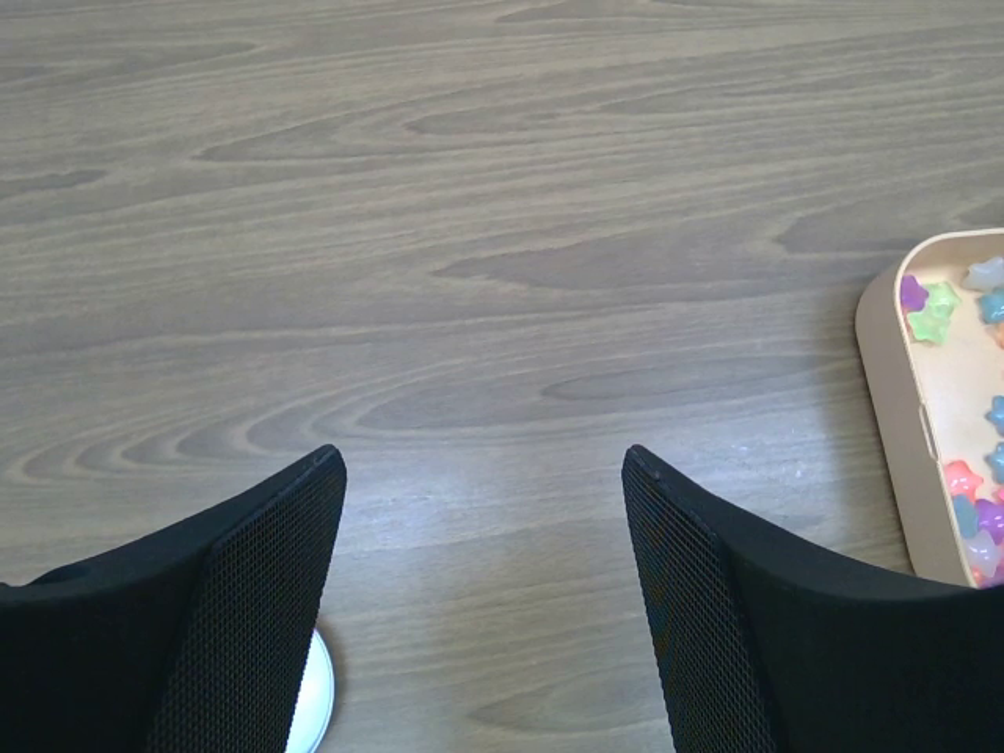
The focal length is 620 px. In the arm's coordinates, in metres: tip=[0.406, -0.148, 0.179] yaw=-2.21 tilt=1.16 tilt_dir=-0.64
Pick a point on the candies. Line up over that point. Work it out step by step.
Candies: pixel (935, 312)
Where the gripper would land: (488, 513)
Gap right in the image ≈ 0.234 m
Gap up in the image ≈ 0.102 m
Image right, in the arm's axes = (cos(yaw), sin(yaw)) = (cos(-2.21), sin(-2.21)) = (-0.597, -0.803)
Image up, in the arm's axes = (-sin(yaw), cos(yaw)) = (0.803, -0.597)
Move = gap right × image right + gap up × image up = 0.234 × (-0.597, -0.803) + 0.102 × (0.803, -0.597) = (-0.058, -0.249) m
Target = tip + move = (0.406, -0.148) + (-0.058, -0.249) = (0.348, -0.397) m
Length of the move = √((-0.058)² + (-0.249)²) = 0.256 m
Lined up before the move (within 0.02 m)? 0.256 ≥ 0.02, so no
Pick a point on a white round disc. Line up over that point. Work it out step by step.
White round disc: pixel (314, 694)
Where the gripper would land: (488, 513)
Gap right in the image ≈ -0.078 m
Gap up in the image ≈ -0.081 m
Image right, in the arm's axes = (cos(yaw), sin(yaw)) = (cos(-2.21), sin(-2.21)) = (-0.597, -0.803)
Image up, in the arm's axes = (-sin(yaw), cos(yaw)) = (0.803, -0.597)
Move = gap right × image right + gap up × image up = -0.078 × (-0.597, -0.803) + (-0.081) × (0.803, -0.597) = (-0.018, 0.111) m
Target = tip + move = (0.406, -0.148) + (-0.018, 0.111) = (0.388, -0.037) m
Length of the move = √((-0.018)² + 0.111²) = 0.112 m
Lined up before the move (within 0.02 m)? 0.112 ≥ 0.02, so no
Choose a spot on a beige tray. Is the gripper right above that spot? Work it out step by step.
Beige tray: pixel (882, 338)
Where the gripper would land: (488, 513)
Gap right in the image ≈ 0.191 m
Gap up in the image ≈ 0.081 m
Image right, in the arm's axes = (cos(yaw), sin(yaw)) = (cos(-2.21), sin(-2.21)) = (-0.597, -0.803)
Image up, in the arm's axes = (-sin(yaw), cos(yaw)) = (0.803, -0.597)
Move = gap right × image right + gap up × image up = 0.191 × (-0.597, -0.803) + 0.081 × (0.803, -0.597) = (-0.049, -0.202) m
Target = tip + move = (0.406, -0.148) + (-0.049, -0.202) = (0.357, -0.350) m
Length of the move = √((-0.049)² + (-0.202)²) = 0.208 m
Lined up (within 0.02 m)? 0.208 ≥ 0.02, so no
